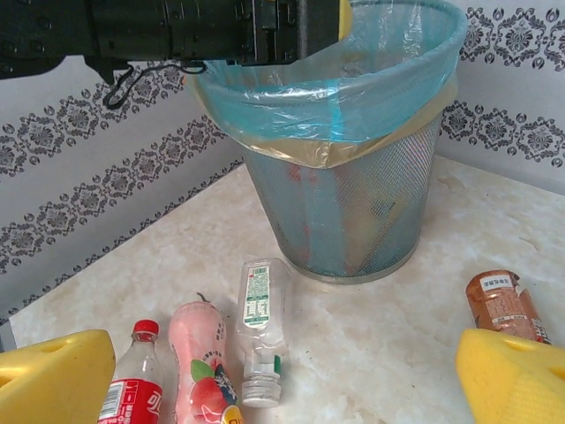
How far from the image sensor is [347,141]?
0.970 feet

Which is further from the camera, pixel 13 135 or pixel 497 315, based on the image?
pixel 13 135

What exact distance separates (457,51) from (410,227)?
20.7cm

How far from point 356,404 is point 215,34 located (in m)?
0.366

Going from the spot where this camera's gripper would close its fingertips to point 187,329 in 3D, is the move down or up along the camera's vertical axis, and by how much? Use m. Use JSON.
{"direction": "down", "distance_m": 0.090}

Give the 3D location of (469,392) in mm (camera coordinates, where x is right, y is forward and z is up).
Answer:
(49, 90, -46)

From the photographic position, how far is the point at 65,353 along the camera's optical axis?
2.97 inches

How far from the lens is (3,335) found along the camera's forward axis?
53.0 cm

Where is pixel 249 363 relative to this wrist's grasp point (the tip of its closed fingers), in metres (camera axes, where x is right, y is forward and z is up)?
(-0.037, 0.281, -0.124)

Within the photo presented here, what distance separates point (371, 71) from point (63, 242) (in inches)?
23.06

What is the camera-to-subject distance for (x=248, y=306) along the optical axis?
1.312 feet

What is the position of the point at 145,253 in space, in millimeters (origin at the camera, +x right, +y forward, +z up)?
(-234, 590, -65)

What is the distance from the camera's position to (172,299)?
505 mm

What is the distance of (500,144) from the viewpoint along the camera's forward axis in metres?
0.537

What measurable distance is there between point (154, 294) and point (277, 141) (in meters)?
0.338

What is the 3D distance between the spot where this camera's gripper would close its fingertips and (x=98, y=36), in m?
0.227

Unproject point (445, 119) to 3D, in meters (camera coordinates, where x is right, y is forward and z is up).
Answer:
(0.275, 0.584, 0.162)

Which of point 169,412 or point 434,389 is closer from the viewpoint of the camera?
point 434,389

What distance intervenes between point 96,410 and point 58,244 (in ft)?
2.080

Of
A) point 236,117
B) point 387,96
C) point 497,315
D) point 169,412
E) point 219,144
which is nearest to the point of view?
point 387,96

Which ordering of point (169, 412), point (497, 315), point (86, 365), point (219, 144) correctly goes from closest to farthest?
point (86, 365)
point (497, 315)
point (169, 412)
point (219, 144)

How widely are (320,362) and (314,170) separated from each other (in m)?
0.220

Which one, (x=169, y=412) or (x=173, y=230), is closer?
(x=169, y=412)

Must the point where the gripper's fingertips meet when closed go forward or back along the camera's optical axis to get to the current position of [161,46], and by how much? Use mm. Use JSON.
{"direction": "forward", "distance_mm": 147}

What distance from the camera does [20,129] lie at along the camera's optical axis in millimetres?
511

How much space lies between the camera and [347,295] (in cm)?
45.3

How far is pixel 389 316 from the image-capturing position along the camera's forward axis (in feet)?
1.376
